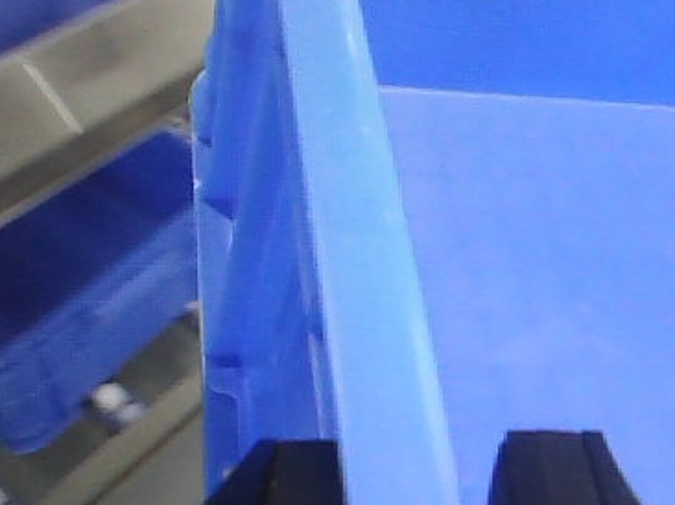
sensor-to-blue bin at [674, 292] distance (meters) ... 0.350
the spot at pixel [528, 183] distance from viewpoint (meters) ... 0.362
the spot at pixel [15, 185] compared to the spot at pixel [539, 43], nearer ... spot at pixel [539, 43]
